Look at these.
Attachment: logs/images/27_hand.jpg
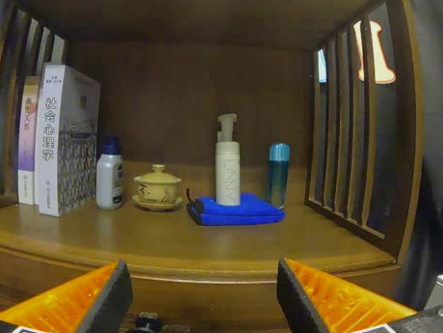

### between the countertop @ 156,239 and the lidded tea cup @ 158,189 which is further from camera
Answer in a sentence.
Depth comparison of the countertop @ 156,239 and the lidded tea cup @ 158,189: the farther is the lidded tea cup.

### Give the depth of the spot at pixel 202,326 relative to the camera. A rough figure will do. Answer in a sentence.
From where the picture was taken, the spot at pixel 202,326 is about 11 in away.

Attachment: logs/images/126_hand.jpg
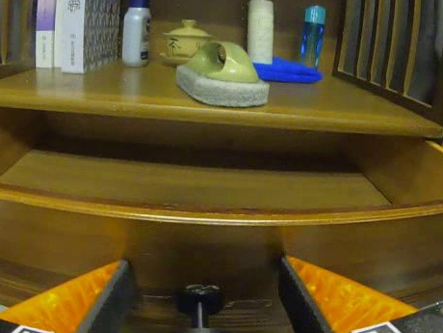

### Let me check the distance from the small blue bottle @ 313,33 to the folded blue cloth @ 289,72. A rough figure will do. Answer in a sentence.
Taking depth into account, the small blue bottle @ 313,33 and the folded blue cloth @ 289,72 are 4 in apart.

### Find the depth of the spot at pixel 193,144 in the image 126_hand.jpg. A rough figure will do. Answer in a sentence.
The camera sees the spot at pixel 193,144 in the image 126_hand.jpg at a depth of 19 in.

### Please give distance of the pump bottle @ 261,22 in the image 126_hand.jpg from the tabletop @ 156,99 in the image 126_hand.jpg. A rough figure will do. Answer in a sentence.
The estimated distance from the tabletop @ 156,99 in the image 126_hand.jpg to the pump bottle @ 261,22 in the image 126_hand.jpg is 12 in.

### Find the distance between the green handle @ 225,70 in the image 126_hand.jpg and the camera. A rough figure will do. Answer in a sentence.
In camera coordinates, the green handle @ 225,70 in the image 126_hand.jpg has a depth of 11 in.

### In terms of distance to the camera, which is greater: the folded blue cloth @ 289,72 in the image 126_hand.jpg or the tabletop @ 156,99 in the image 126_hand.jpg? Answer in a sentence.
Given the folded blue cloth @ 289,72 in the image 126_hand.jpg and the tabletop @ 156,99 in the image 126_hand.jpg, the farther one from the lens is the folded blue cloth.

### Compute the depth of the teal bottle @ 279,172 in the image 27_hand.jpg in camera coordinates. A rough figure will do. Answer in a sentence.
The camera's distance to the teal bottle @ 279,172 in the image 27_hand.jpg comes out to 24 in.

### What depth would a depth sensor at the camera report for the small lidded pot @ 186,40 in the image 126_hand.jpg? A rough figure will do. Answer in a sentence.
The depth at the small lidded pot @ 186,40 in the image 126_hand.jpg is 17 in.

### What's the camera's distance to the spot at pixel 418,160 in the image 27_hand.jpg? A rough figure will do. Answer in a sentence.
The spot at pixel 418,160 in the image 27_hand.jpg sits 11 in from the camera.

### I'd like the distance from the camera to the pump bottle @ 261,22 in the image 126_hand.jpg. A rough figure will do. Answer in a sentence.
The range from the camera to the pump bottle @ 261,22 in the image 126_hand.jpg is 18 in.

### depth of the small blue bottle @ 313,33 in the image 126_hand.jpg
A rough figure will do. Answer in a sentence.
The camera sees the small blue bottle @ 313,33 in the image 126_hand.jpg at a depth of 19 in.

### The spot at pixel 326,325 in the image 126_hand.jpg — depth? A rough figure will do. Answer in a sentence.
The spot at pixel 326,325 in the image 126_hand.jpg sits 3 in from the camera.

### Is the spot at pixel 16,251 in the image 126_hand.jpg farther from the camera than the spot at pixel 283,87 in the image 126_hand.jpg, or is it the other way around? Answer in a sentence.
Between the spot at pixel 16,251 in the image 126_hand.jpg and the spot at pixel 283,87 in the image 126_hand.jpg, the one lying at greater depth is the spot at pixel 283,87 in the image 126_hand.jpg.

